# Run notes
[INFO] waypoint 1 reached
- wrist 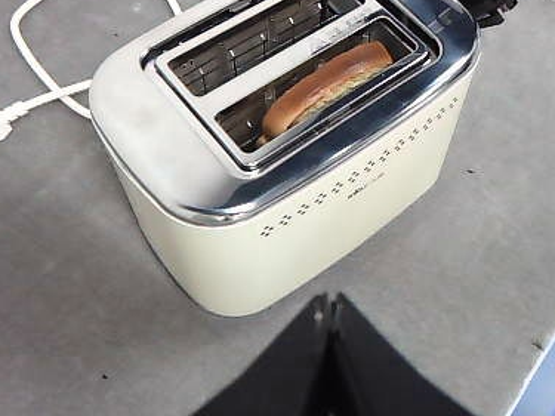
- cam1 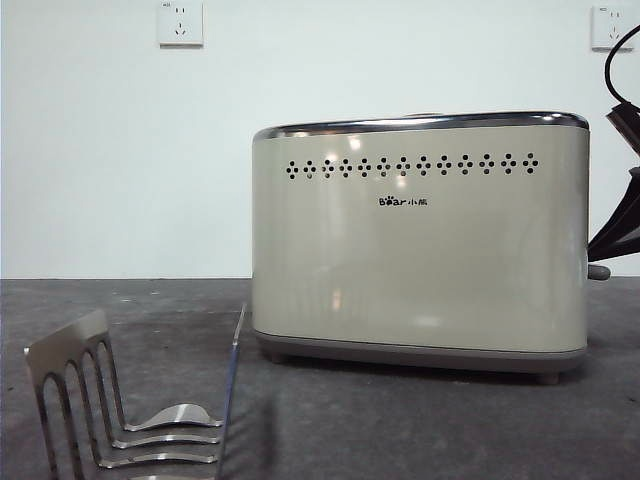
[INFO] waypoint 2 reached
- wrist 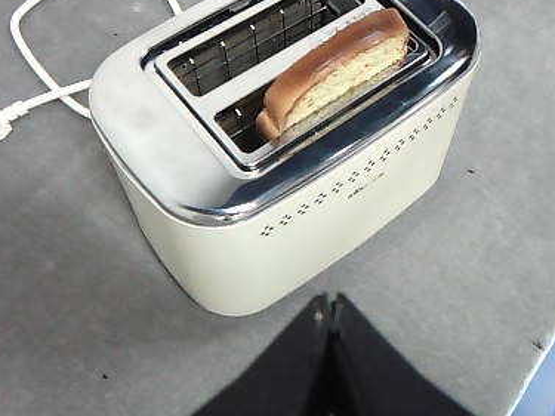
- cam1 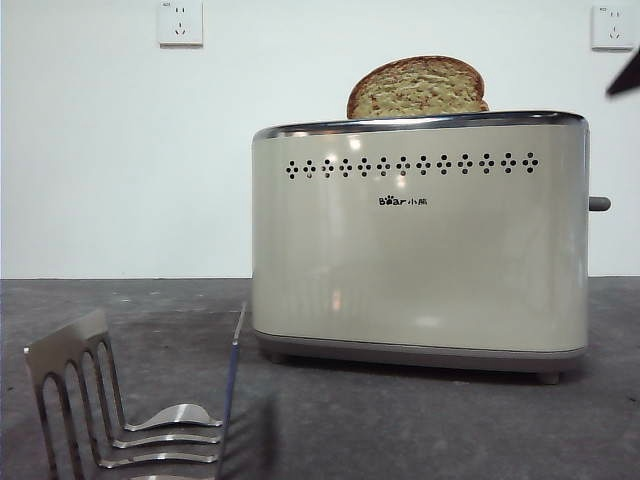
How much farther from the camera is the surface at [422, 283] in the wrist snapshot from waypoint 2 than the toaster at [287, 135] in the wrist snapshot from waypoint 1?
153mm.
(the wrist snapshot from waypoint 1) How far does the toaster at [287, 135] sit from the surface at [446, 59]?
Approximately 120mm.
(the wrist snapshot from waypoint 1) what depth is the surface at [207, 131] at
Approximately 396mm.
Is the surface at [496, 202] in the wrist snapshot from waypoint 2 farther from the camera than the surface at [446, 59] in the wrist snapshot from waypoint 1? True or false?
True.
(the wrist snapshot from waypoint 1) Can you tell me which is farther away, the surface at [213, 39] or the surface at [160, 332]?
The surface at [160, 332].
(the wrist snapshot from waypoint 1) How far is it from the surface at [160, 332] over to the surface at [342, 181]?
Approximately 207mm.
